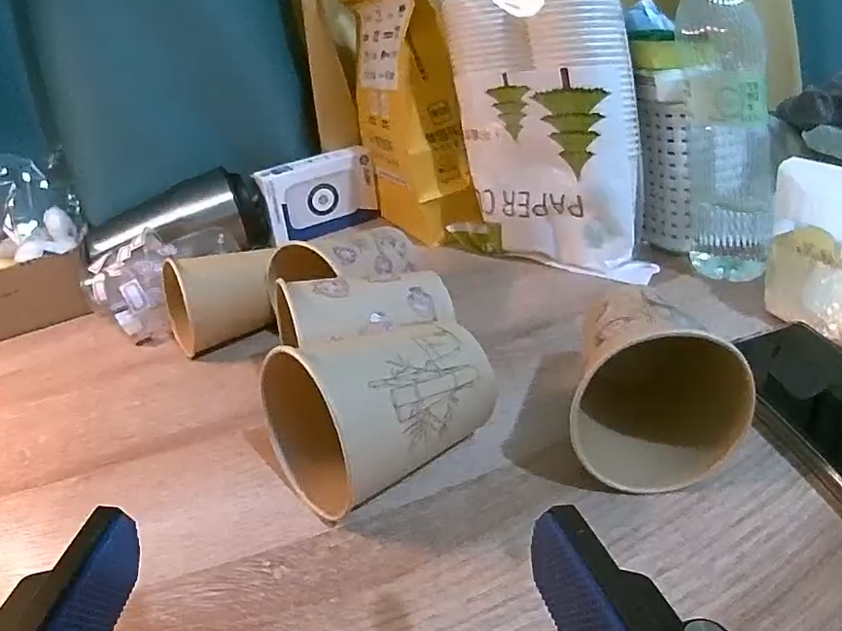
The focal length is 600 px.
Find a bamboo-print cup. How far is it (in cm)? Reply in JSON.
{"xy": [356, 411], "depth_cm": 20.8}
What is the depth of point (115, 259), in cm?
49.5
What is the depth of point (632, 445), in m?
0.236
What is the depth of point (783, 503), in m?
0.185
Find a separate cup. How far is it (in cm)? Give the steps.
Location: (216, 297)
Edge pixels: (216, 255), (225, 341)
Size in pixels = sqrt((225 - 216)^2 + (341 - 255)^2) = 86 px
Actual size: about 5.7 cm
Depth = focal length * actual size / size in pixels = 600 * 5.7 / 86 = 39.8 cm
